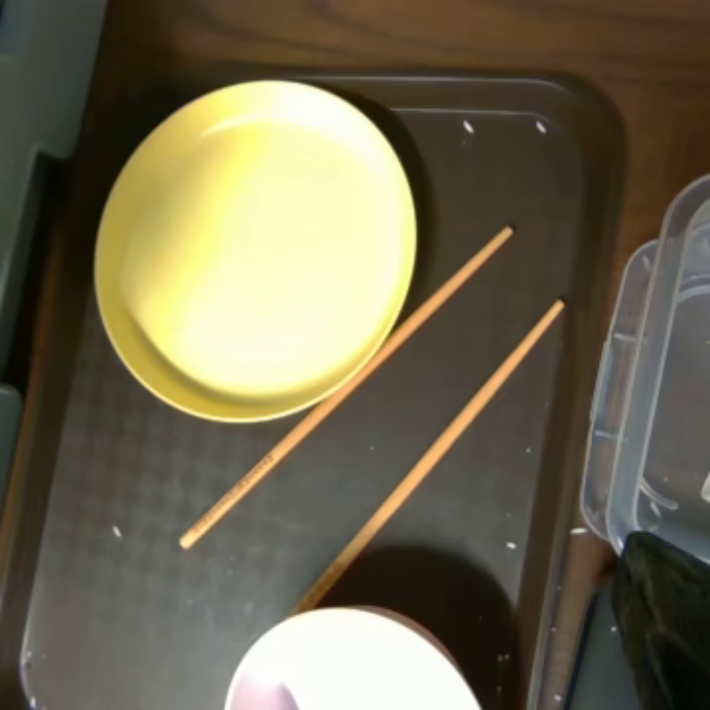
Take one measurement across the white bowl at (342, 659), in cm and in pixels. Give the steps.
True size ≈ 9.2 cm
Edges: (243, 658), (450, 658)
Size in pixels = 450 - 243 = 207 px
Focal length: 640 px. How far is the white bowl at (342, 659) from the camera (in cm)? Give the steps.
Depth = focal length × true size / size in pixels = 640 × 9.2 / 207 = 28.4 cm
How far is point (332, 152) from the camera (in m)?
0.342
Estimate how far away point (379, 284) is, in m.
0.330
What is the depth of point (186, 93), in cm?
38.8
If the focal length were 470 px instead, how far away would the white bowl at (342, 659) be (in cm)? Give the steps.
Depth = focal length × true size / size in pixels = 470 × 9.2 / 207 = 20.9 cm
